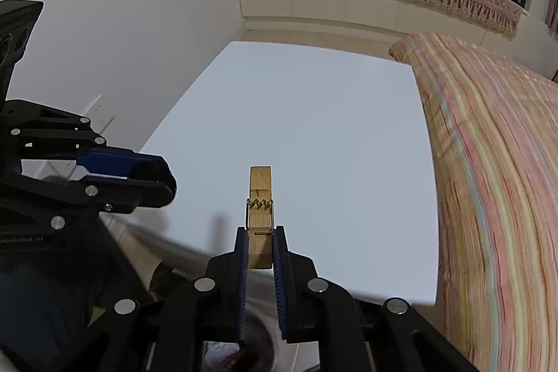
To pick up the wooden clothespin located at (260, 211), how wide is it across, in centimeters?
1.4
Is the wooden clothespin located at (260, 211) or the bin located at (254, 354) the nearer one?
wooden clothespin
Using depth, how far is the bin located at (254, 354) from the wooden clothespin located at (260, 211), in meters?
0.566
